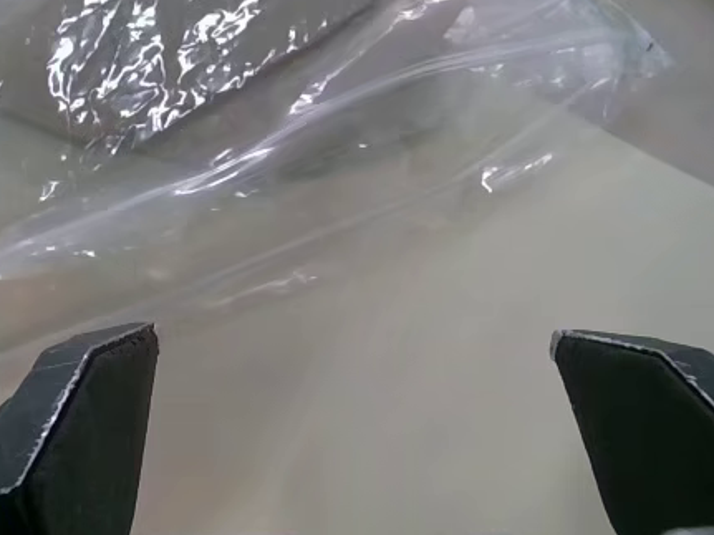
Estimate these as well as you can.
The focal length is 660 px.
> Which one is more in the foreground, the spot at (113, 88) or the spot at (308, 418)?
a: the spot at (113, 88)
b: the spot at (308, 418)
b
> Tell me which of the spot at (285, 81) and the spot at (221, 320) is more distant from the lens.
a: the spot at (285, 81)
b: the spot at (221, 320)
a
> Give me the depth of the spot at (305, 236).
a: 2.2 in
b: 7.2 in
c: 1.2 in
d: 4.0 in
b
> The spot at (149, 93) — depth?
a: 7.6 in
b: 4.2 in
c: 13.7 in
a
